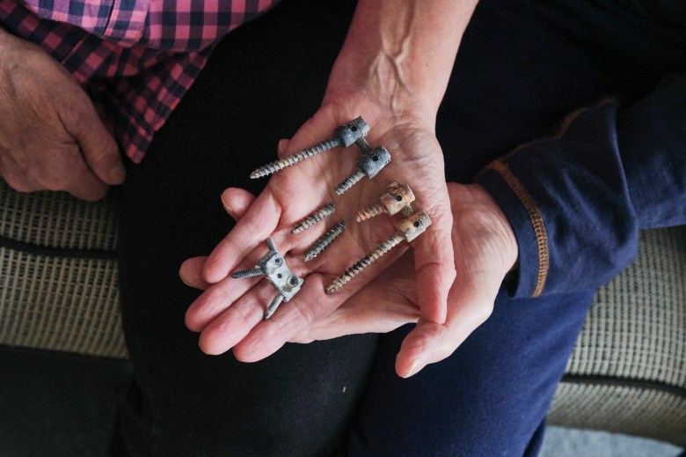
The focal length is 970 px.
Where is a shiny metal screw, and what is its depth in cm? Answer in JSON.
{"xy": [327, 144], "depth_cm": 50.8}
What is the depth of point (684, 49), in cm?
55.2
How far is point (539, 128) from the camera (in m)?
0.571
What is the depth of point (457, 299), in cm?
49.7
